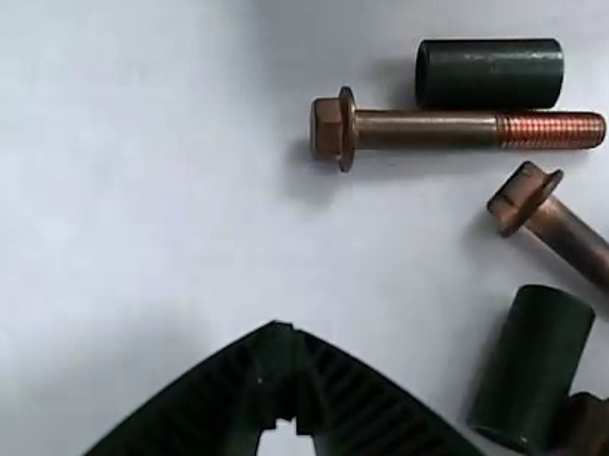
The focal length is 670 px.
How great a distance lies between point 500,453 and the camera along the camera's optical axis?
14.6cm

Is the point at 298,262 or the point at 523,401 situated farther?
the point at 298,262

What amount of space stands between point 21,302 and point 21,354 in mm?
12

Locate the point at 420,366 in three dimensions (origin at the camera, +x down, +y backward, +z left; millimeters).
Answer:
(32, -152, -27)

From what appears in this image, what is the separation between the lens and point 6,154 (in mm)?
168

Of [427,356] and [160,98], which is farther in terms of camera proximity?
[160,98]

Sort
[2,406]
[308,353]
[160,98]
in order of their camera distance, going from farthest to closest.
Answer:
[160,98]
[2,406]
[308,353]

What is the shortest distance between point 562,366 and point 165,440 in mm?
86

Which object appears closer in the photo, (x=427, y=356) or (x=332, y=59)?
(x=427, y=356)

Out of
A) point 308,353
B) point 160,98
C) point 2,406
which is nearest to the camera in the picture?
point 308,353

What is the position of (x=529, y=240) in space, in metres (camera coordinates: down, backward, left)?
(0.003, -0.163, -0.055)

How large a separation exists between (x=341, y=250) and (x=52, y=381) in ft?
0.234

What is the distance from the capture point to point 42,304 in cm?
15.5

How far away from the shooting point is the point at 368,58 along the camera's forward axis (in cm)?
18.0

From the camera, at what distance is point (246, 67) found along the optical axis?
7.02 inches

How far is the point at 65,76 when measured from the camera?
176mm

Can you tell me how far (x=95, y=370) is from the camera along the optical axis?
0.150m

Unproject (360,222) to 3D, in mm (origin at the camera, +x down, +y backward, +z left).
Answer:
(-1, -164, -14)

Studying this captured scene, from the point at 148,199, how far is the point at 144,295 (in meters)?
0.024

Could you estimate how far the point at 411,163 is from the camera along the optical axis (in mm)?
169

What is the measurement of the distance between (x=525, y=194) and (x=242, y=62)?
0.081 meters

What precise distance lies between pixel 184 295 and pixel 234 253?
0.60 inches

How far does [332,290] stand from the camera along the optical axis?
0.158 meters
